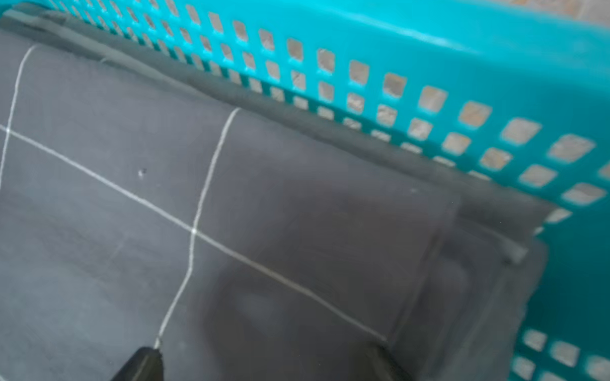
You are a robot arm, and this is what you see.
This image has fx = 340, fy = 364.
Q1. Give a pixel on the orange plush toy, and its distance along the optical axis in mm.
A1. I'd need a view that shows the orange plush toy, and this one doesn't.

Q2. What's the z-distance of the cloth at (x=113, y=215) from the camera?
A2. About 116 millimeters

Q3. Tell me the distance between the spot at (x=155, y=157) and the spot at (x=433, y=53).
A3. About 91 millimeters

